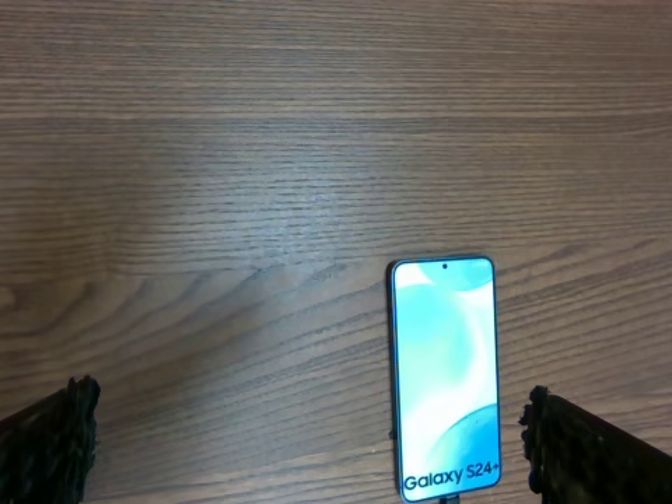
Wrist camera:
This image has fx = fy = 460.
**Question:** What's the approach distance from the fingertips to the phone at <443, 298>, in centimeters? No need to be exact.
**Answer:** Estimated 18 centimeters.

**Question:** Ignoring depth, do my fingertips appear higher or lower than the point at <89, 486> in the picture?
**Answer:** The fingertips are higher in the picture.

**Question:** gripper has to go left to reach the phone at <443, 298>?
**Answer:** No

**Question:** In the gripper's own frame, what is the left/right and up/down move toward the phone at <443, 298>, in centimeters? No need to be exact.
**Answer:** It's 8 centimeters right and 9 centimeters down in the gripper's frame.

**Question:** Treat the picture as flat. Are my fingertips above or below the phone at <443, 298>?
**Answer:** The fingertips appear below the phone at <443, 298> in the picture.

